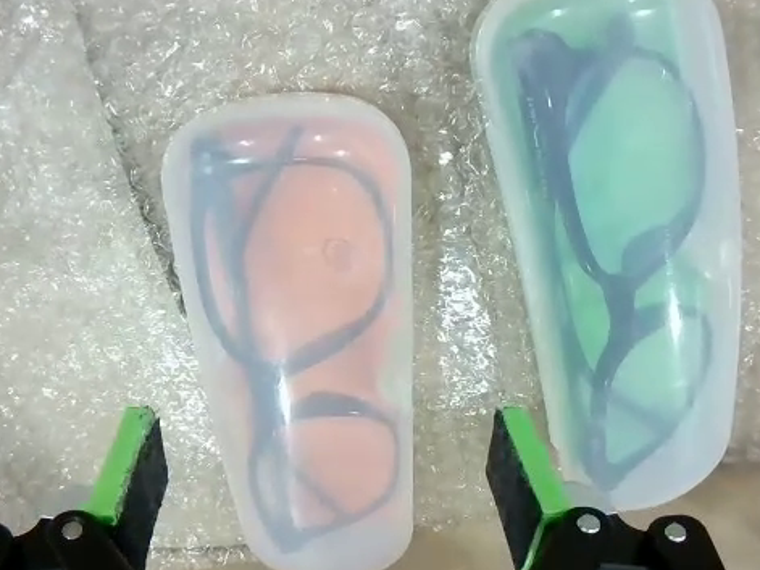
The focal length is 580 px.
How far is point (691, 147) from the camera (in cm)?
13.0
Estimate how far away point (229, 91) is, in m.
0.148
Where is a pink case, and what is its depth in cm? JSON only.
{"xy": [296, 343], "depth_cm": 16.8}
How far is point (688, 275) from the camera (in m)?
0.141
